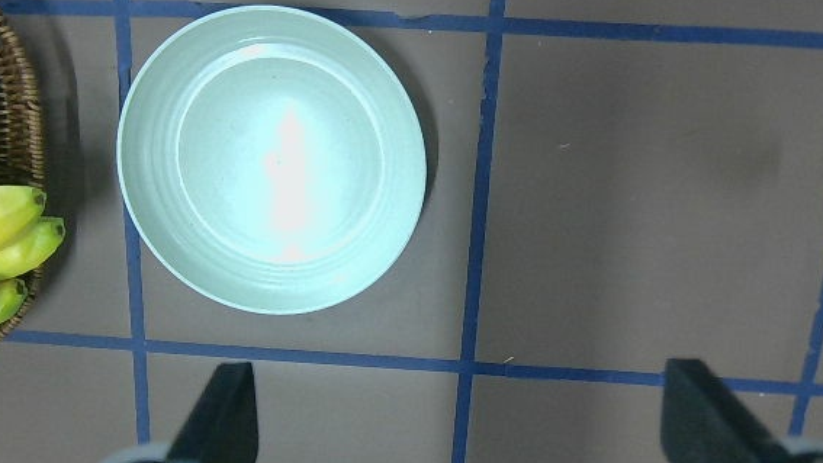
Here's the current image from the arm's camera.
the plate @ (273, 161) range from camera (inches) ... 17.5
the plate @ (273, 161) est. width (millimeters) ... 197
